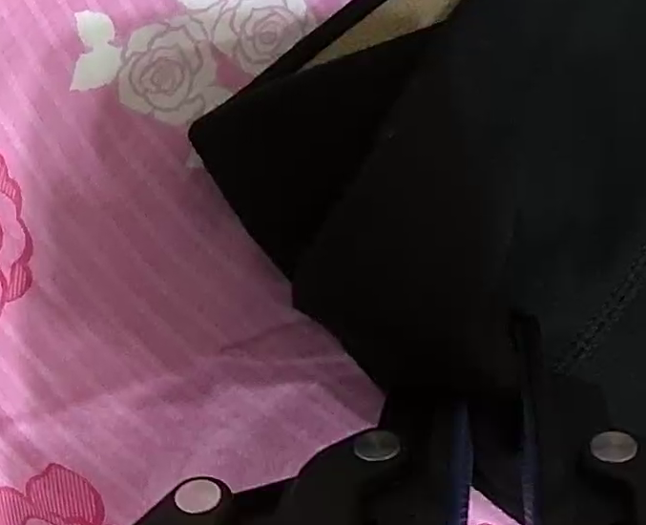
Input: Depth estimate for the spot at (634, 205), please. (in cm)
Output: Around 13.1cm.
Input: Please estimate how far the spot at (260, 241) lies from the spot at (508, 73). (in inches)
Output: Around 2.8in, point to point.
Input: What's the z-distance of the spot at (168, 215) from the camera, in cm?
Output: Estimated at 12.2cm.
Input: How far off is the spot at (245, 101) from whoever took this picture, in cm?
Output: I'd estimate 12.2cm.
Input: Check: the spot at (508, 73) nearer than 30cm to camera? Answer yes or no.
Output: yes
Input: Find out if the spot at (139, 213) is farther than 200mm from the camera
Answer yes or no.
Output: no
